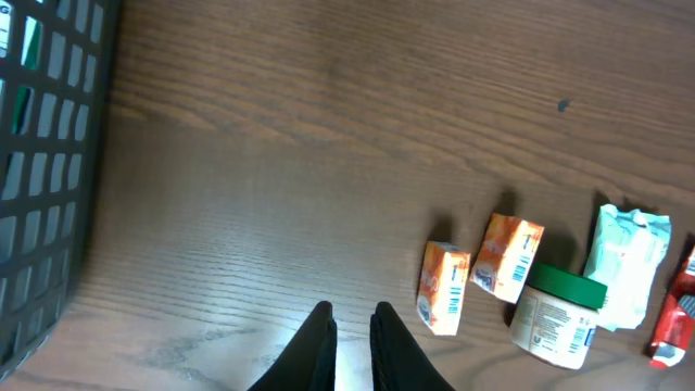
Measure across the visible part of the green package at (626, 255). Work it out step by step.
Actual size ~ 13.3 cm
Endpoints: (608, 329), (638, 210)
Size in the image = sqrt((638 - 608)**2 + (329 - 210)**2) = 123 px
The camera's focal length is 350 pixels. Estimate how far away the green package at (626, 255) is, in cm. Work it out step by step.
Depth = focal length * actual size / size in the image = 350 * 13.3 / 123 = 37.8 cm
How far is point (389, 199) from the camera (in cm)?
34.7
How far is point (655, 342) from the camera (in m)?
0.405
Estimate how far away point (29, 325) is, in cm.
23.8
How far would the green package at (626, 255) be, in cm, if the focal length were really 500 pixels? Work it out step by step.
Depth = focal length * actual size / size in the image = 500 * 13.3 / 123 = 54.1 cm
